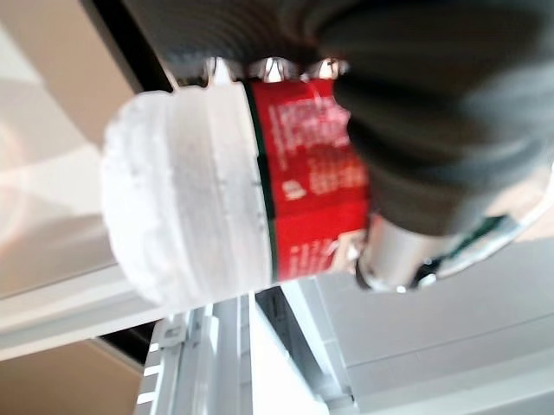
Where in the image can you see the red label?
(311, 172)

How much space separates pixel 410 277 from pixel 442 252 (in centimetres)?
1.5

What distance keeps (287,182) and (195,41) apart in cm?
4.2

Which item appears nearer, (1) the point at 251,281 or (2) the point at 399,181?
(2) the point at 399,181

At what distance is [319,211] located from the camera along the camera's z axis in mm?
75

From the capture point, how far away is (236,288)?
0.279ft

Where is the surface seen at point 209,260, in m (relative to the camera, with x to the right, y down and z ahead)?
(-0.021, 0.011, 0.077)

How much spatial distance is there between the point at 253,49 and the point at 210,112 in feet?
0.064

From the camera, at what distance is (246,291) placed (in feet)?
0.288

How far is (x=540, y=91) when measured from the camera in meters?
0.042

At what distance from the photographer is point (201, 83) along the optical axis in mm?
87

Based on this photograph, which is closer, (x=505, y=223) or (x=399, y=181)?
(x=399, y=181)

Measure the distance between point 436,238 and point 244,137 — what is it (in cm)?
5.6

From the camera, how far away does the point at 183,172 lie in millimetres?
71

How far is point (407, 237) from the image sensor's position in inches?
2.87

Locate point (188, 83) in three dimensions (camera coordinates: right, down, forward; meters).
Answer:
(-0.029, -0.043, 0.084)

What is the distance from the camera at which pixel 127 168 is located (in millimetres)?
71
